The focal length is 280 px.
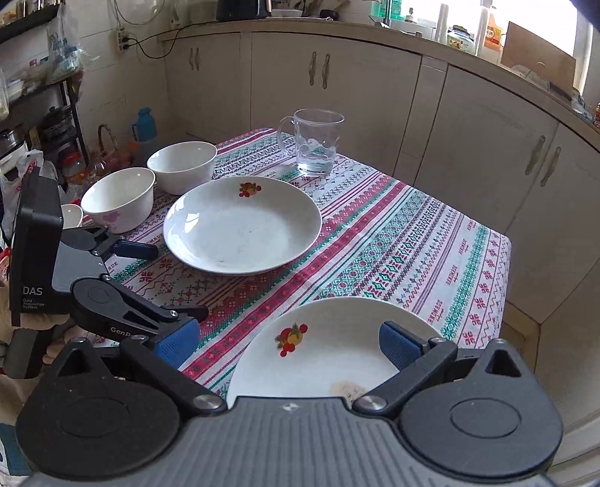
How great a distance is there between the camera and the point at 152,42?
3.943 ft

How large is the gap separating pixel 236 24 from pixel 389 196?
3.771 ft

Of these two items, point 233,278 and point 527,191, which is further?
point 527,191

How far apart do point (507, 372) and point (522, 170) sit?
895 millimetres

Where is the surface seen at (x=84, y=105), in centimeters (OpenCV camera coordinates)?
(-123.0, -91.5, 113.4)

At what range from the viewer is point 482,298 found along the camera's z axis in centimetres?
28.0

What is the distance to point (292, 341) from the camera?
0.217 m

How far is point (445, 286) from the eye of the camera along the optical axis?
0.294 meters

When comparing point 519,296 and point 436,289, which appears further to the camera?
point 519,296

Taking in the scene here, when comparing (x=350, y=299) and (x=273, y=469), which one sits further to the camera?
(x=350, y=299)

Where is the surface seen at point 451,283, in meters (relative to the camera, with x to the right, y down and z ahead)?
(0.194, 0.031, 0.297)

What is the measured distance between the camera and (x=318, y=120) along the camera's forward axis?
43.2 centimetres

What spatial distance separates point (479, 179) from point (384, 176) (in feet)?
1.749

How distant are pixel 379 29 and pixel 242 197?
0.757 m

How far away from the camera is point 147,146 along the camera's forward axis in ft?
4.681

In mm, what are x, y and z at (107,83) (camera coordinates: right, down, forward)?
(-1106, -1060, 1169)

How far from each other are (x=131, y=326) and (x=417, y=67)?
95.5 centimetres

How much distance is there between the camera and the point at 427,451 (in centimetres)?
3.8

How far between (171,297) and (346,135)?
36.99 inches

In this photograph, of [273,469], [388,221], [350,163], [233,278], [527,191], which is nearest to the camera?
[273,469]

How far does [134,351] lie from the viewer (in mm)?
75

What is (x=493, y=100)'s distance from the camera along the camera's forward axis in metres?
0.558

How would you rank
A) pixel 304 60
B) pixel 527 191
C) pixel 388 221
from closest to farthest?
pixel 388 221
pixel 527 191
pixel 304 60
